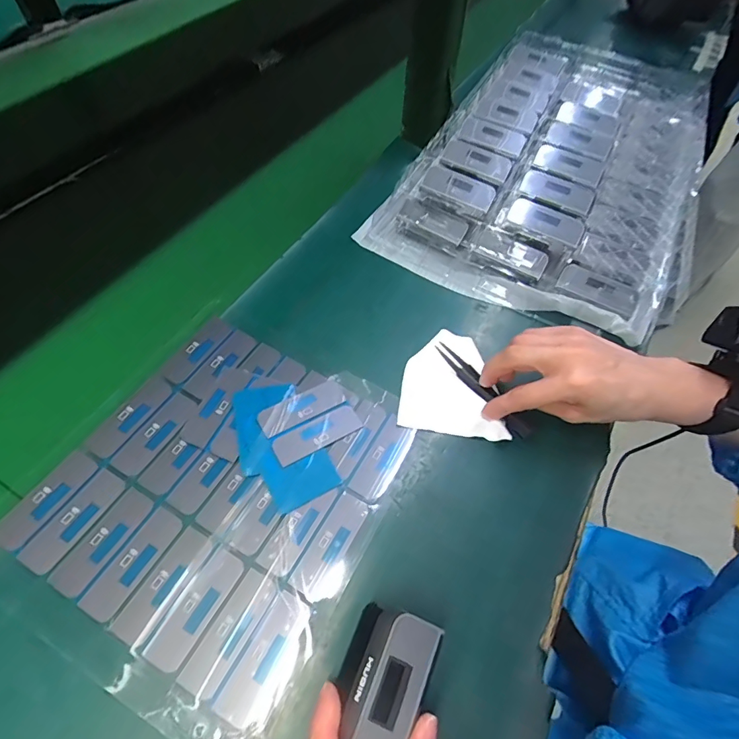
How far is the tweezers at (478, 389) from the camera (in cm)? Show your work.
Opposite edges: (439, 342), (525, 437)
Real size across the view: about 10.8 cm
Size in pixels = sqrt((525 - 439)^2 + (437 - 342)^2) = 128 px
Focal length: about 440 px
Depth = focal length * real size / size in pixels = 440 * 10.8 / 128 = 37.1 cm
